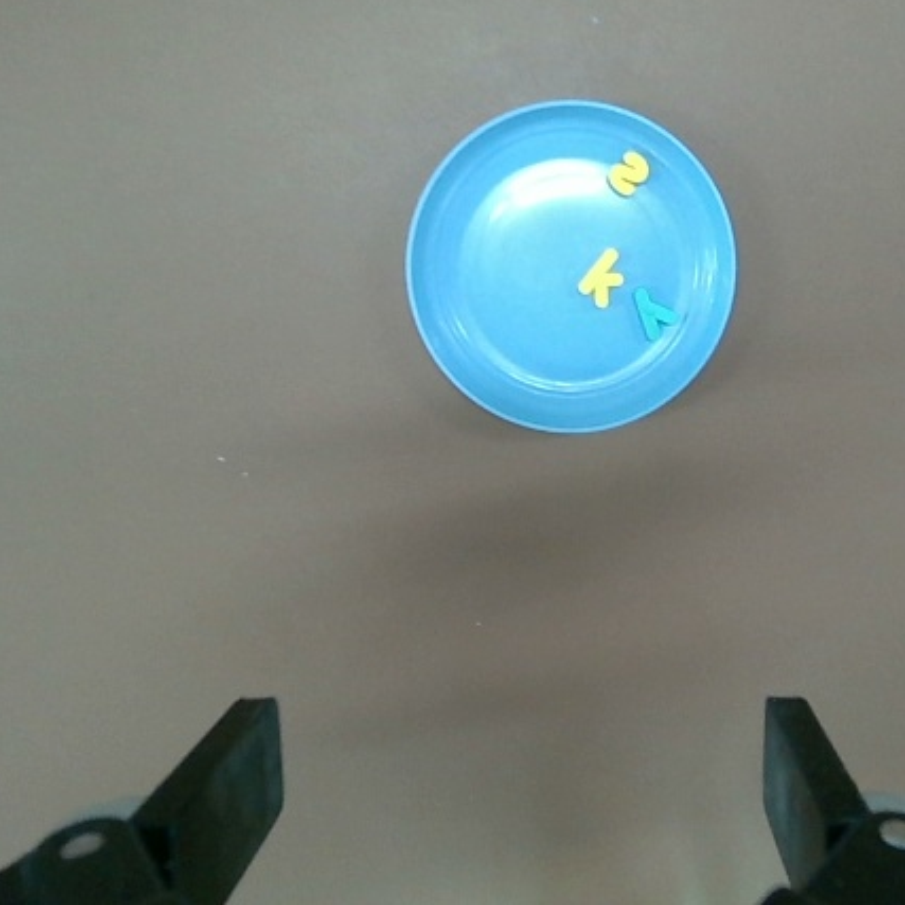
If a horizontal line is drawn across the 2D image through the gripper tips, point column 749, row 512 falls above it.
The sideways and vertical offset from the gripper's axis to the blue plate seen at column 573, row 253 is 0.3 inches right and 4.9 inches up.
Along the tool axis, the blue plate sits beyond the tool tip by 14.0 inches.
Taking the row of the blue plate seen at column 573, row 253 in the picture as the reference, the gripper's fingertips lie below it.
